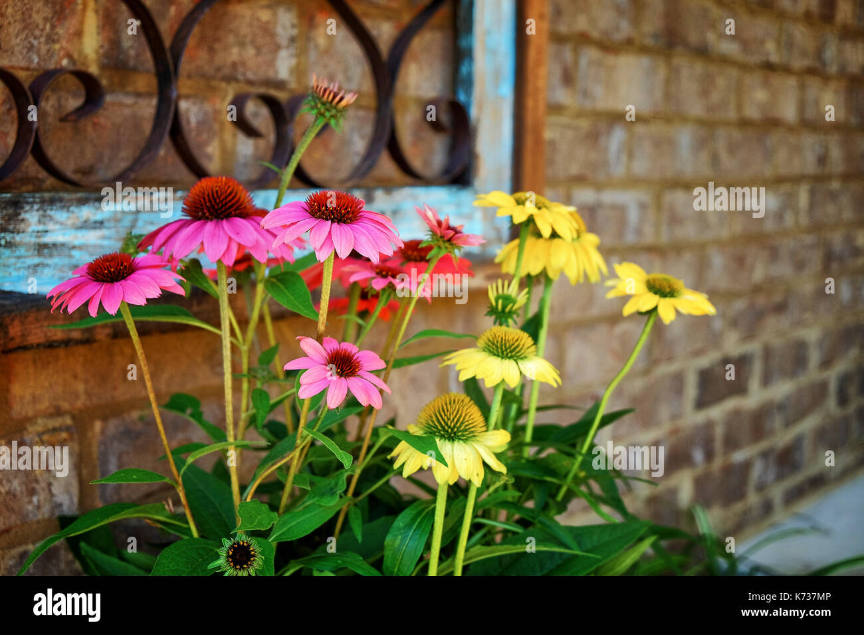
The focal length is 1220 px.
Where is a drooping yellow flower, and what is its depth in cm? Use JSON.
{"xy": [454, 442], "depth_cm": 87.2}
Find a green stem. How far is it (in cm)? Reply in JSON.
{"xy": [385, 378], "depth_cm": 94.7}
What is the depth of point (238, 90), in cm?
122.4
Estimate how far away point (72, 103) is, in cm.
110.6
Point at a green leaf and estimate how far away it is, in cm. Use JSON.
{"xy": [146, 316], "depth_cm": 93.8}
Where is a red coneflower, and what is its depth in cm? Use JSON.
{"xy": [218, 224], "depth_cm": 86.5}
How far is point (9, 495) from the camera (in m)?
1.061
